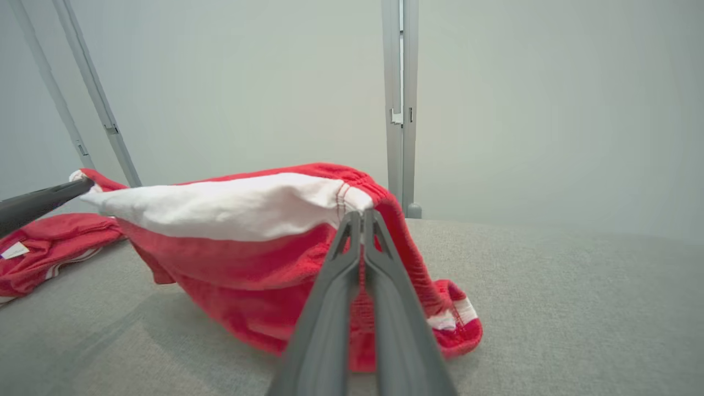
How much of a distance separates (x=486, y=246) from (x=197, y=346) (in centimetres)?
35.3

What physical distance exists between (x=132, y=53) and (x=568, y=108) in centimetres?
117.5

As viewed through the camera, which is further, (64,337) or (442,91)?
(442,91)

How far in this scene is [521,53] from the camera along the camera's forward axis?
54.3 centimetres

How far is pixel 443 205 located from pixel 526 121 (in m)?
0.275

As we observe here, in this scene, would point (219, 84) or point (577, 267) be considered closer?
point (577, 267)

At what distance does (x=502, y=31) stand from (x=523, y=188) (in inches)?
14.00

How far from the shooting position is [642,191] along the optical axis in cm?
57.6

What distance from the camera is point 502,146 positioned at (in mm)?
629

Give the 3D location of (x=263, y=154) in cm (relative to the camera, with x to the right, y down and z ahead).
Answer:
(-26.5, -13.0, 81.7)

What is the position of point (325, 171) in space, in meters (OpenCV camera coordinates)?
(-0.012, -0.012, 0.125)

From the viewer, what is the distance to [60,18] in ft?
2.496

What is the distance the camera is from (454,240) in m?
0.379

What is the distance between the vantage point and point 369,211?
0.103 metres

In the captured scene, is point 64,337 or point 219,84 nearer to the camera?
point 64,337

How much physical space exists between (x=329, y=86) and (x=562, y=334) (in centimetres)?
64.3

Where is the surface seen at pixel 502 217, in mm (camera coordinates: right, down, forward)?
(392, 51, 700)

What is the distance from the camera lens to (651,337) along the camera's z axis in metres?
0.222

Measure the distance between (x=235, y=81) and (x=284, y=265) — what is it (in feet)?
2.469

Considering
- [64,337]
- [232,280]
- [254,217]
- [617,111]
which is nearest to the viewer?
[254,217]

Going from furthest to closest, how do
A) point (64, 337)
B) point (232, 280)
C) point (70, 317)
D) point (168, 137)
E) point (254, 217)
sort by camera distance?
point (168, 137) > point (70, 317) > point (64, 337) > point (232, 280) > point (254, 217)

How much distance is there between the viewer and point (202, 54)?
2.411ft

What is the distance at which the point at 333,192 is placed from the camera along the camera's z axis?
11.3 cm
